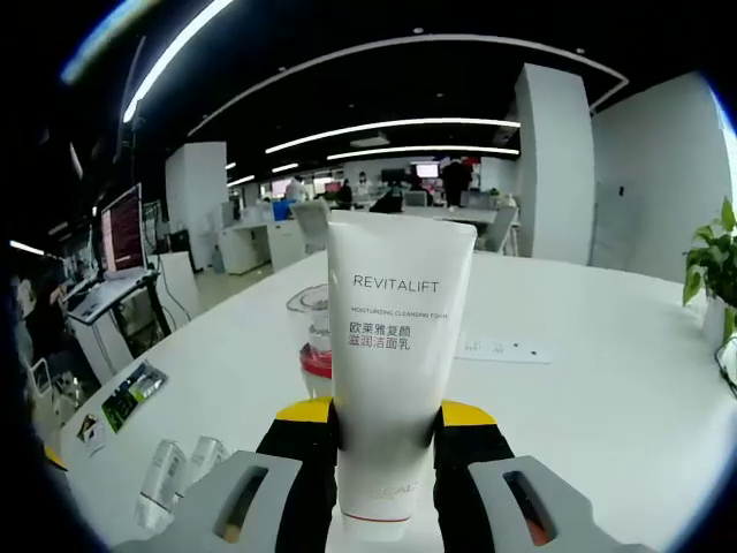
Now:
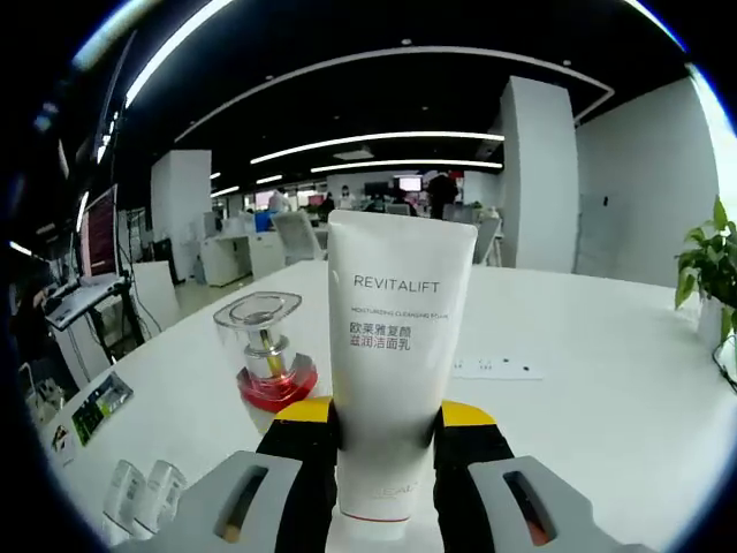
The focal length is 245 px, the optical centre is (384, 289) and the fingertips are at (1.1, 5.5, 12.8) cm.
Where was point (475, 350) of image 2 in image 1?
[487, 334]
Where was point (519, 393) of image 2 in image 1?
[528, 375]
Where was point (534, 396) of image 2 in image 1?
[541, 379]
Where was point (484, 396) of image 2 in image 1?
[495, 380]
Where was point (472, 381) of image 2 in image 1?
[486, 363]
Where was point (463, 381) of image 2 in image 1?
[478, 363]
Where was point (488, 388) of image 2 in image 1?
[500, 371]
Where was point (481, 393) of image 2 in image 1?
[493, 376]
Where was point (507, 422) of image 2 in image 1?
[513, 410]
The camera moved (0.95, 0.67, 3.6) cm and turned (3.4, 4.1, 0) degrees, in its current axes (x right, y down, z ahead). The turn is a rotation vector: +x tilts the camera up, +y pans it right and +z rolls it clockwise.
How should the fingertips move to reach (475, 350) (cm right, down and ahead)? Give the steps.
Match in image 1: (487, 334)
Lens distortion: small
Corrected for the turn = (487, 334) rotated by (-3.4, -4.1, 0) degrees = (468, 348)
Parallax in x = 468 - 475 = -7 px, too small to triangulate
Estimated depth ~ 34.4 cm
Right of the camera ~ 13.7 cm
Down from the camera ~ 9.3 cm
Offset = (right, down, depth) - fingertips = (13.7, 9.3, 34.4) - (1.1, 5.5, 12.8) = (12.6, 3.8, 21.6) cm
Between the fingers? no
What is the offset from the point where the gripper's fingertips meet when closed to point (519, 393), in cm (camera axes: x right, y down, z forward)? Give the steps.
Match in image 1: (528, 375)
Lens distortion: too large to triangulate
Estimated depth ~ 24.5 cm
Right of the camera ~ 16.5 cm
Down from the camera ~ 12.7 cm
Offset = (right, down, depth) - fingertips = (16.5, 12.7, 24.5) - (1.1, 5.5, 12.8) = (15.4, 7.2, 11.7) cm
Between the fingers? no
